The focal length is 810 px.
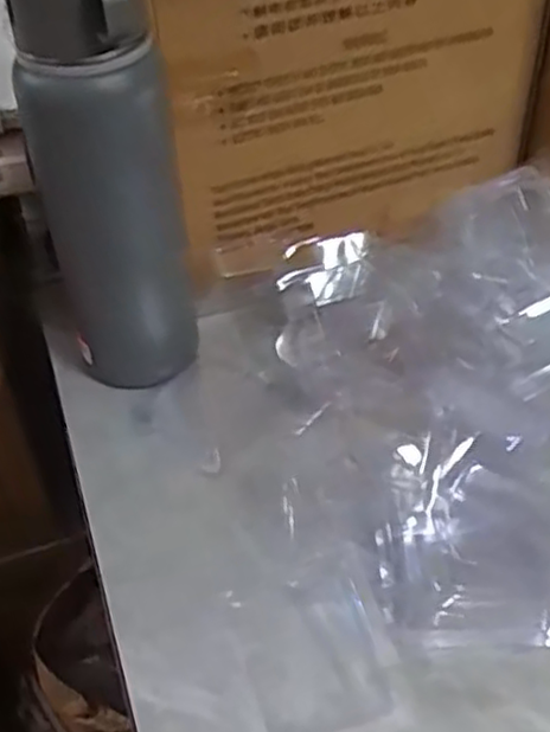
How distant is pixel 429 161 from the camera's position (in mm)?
624

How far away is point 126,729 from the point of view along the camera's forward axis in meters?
0.69

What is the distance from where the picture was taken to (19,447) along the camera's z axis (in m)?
0.75

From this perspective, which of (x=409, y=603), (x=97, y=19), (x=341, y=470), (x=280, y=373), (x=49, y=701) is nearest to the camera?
(x=97, y=19)

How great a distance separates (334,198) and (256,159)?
0.255 ft

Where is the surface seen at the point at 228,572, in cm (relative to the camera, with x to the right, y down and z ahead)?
(-2.6, 11.5, 44.8)

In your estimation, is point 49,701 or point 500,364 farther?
point 49,701

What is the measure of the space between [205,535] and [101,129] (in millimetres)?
234

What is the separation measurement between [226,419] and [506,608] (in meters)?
0.20

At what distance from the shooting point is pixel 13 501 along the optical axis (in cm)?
80.1

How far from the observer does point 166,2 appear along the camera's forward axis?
466 mm

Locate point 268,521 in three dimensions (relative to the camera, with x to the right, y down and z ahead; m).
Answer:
(-0.004, 0.092, 0.473)

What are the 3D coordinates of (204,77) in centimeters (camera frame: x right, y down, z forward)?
(-4.5, -18.2, 51.1)

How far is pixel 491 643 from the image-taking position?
406 mm

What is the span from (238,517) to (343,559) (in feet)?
0.22

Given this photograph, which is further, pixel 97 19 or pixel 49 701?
pixel 49 701

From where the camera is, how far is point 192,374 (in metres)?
0.55

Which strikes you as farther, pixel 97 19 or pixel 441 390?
pixel 441 390

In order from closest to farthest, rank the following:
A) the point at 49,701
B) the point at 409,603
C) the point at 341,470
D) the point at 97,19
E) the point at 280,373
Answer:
the point at 97,19 → the point at 409,603 → the point at 341,470 → the point at 280,373 → the point at 49,701

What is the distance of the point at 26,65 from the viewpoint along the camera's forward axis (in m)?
0.41

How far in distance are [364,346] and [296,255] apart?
82 millimetres

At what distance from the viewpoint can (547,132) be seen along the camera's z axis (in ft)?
1.96

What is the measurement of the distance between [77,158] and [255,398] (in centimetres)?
18.7
